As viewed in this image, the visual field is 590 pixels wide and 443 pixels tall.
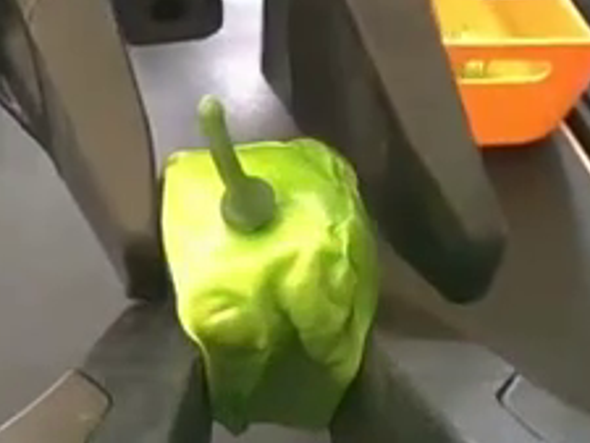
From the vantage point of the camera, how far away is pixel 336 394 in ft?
0.30

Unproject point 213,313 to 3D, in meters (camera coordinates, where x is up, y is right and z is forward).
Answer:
(-0.009, -0.008, 0.086)

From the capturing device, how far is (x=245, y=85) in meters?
0.47

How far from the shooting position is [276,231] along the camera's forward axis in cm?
8.9

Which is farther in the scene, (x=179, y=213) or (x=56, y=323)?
(x=56, y=323)

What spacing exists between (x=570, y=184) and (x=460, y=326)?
118 mm

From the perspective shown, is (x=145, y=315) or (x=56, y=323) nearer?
(x=145, y=315)

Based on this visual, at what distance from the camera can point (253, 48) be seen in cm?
49.3

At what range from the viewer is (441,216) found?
10.4 cm

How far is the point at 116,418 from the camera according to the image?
6.6 cm

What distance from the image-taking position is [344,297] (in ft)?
0.28

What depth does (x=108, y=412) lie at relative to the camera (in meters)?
0.07

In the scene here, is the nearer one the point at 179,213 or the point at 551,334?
the point at 179,213

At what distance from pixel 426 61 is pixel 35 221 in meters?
0.31

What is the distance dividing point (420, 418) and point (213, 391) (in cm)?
2.5

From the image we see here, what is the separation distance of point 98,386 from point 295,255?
0.03 meters

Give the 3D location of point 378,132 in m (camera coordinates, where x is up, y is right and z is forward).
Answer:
(0.011, 0.010, 0.110)

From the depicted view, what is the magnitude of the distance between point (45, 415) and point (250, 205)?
3.2 centimetres

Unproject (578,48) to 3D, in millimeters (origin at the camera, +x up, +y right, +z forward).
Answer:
(79, 127, 397)

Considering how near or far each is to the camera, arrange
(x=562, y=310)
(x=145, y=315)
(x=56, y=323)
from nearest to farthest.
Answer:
(x=145, y=315) → (x=56, y=323) → (x=562, y=310)

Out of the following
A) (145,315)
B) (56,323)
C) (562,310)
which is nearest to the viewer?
(145,315)

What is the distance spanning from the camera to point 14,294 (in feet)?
1.16

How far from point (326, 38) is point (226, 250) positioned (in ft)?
0.14
